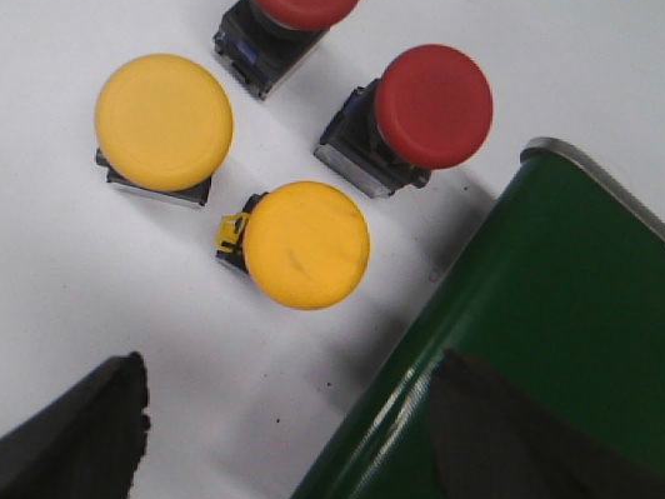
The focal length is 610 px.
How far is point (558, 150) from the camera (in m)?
0.204
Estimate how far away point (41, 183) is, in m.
0.236
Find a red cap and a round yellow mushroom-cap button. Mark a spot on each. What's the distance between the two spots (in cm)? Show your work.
Red cap: at (433, 106), depth ≈ 18.8 cm
Round yellow mushroom-cap button: at (163, 110), depth ≈ 17.2 cm
Gap in the image plane ≈ 7.9 cm
Depth gap = 18.8 - 17.2 = 1.6 cm
Distance = sqrt(gap in the image plane^2 + depth gap^2) = sqrt(7.9^2 + 1.6^2) = 8.1 cm
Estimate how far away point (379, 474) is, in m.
0.185
